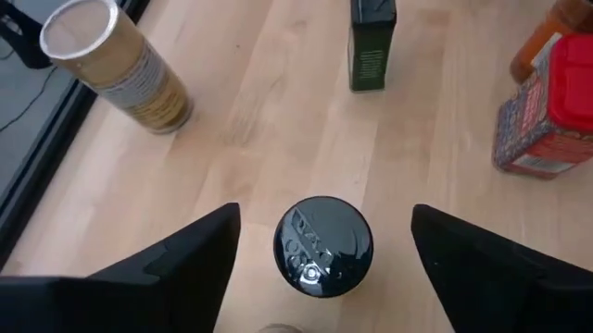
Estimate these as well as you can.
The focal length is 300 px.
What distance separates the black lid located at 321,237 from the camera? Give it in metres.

0.128

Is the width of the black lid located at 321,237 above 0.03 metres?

yes

